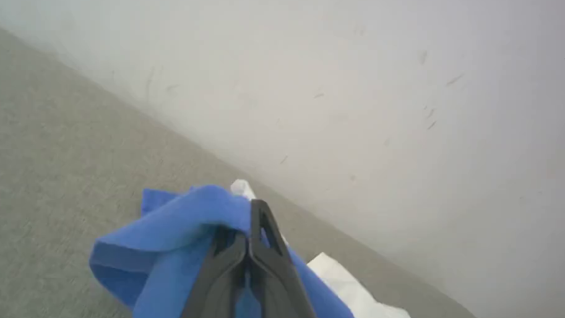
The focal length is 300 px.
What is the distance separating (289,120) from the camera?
0.53 meters

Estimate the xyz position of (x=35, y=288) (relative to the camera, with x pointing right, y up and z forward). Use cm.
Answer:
(-13.5, -7.1, 15.1)

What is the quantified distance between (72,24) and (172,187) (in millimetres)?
386

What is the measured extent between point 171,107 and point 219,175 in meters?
0.26

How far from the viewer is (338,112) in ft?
1.68

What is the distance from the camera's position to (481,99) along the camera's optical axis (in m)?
0.48

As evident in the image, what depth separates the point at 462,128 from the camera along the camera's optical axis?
51.4 cm

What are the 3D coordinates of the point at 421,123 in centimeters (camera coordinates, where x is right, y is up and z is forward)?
(22.2, 5.7, 51.3)

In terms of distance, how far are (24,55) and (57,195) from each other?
0.17 metres

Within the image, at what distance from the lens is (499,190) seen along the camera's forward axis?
0.58 m

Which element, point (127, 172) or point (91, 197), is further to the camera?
point (127, 172)

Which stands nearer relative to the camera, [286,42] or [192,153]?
[192,153]

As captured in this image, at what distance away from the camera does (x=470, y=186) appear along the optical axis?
57.7cm

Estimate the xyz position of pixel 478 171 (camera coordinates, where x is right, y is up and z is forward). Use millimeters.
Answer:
(341, -22, 557)

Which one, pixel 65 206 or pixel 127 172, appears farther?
pixel 127 172

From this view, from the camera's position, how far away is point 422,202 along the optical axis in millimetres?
606

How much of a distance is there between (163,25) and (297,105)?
24.2cm

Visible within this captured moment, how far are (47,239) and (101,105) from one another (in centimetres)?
15.6

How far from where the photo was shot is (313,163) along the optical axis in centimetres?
57.3

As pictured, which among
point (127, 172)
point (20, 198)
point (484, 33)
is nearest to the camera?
point (20, 198)

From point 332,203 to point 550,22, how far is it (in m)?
0.43

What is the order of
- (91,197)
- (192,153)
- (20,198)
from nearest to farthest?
(20,198)
(91,197)
(192,153)

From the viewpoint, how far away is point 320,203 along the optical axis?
0.63m
